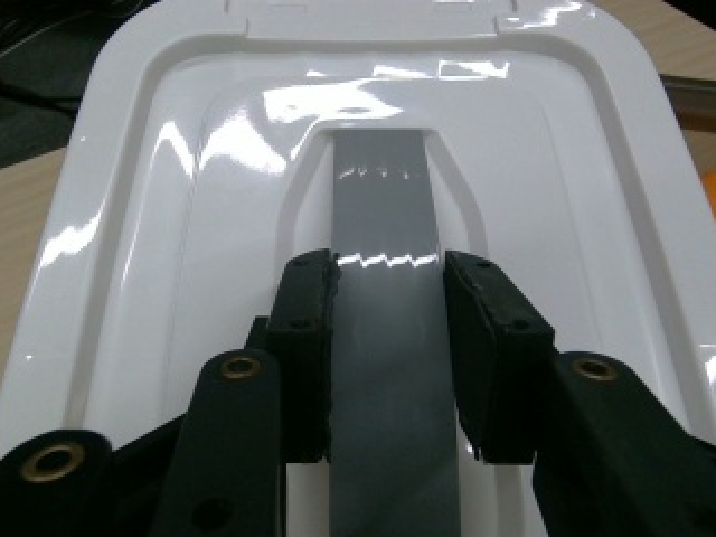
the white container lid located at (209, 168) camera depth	125 millimetres
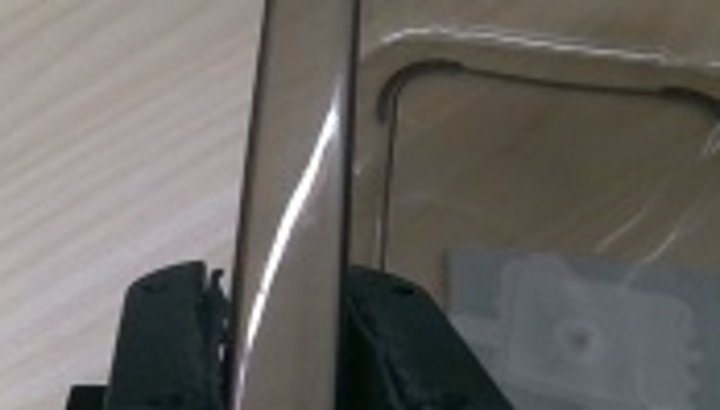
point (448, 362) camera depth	87 millimetres
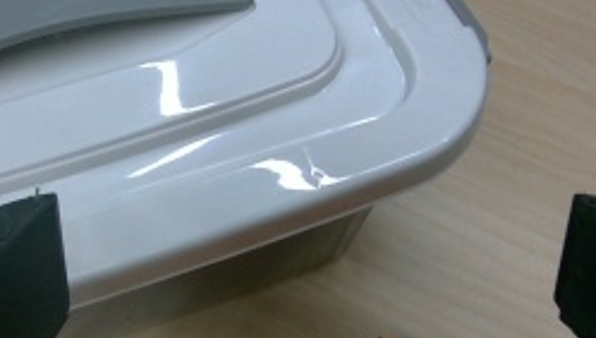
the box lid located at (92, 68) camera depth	155 millimetres
